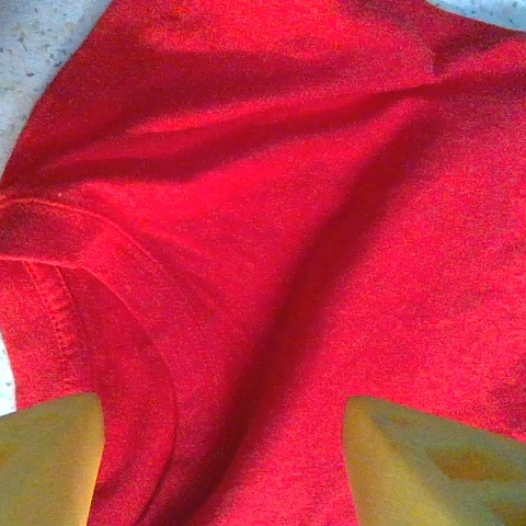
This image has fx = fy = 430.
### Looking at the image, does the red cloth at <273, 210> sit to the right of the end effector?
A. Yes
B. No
A. Yes

